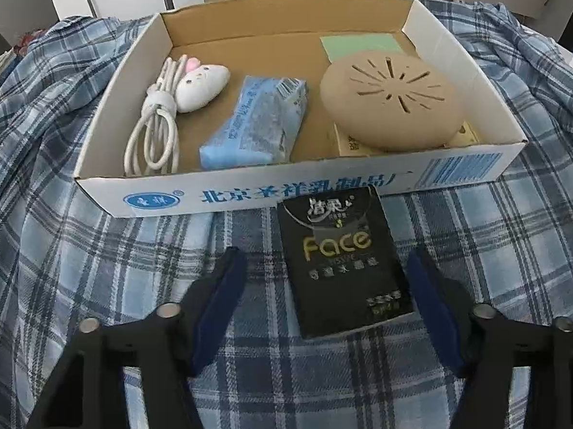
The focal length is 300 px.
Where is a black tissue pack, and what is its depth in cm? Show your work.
Location: (344, 258)
Opposite edges: (287, 272), (395, 248)
Span in pixels = √((395 − 287)² + (272 − 248)²) = 111 px
True span ≈ 4.6 cm
Distance from the camera = focal length × true span / span in pixels = 300 × 4.6 / 111 = 12.4 cm
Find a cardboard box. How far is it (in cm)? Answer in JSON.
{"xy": [467, 167], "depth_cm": 14.8}
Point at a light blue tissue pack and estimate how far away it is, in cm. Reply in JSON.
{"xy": [257, 123], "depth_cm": 14.5}
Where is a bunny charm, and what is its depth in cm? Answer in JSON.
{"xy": [203, 87], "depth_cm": 17.4}
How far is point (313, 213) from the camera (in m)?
0.13
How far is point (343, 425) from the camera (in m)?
0.09
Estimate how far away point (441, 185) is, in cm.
16.1
